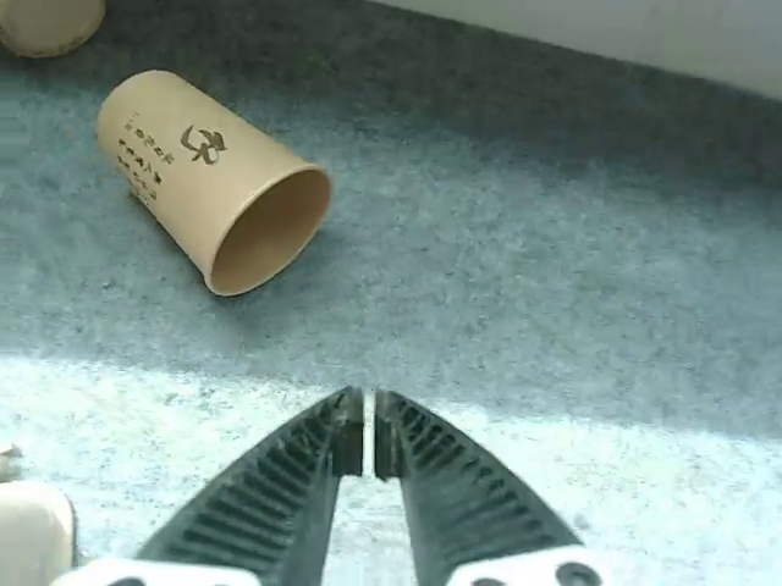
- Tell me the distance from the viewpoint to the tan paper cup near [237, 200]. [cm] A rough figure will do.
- About 21 centimetres.
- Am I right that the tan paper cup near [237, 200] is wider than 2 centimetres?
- Yes.
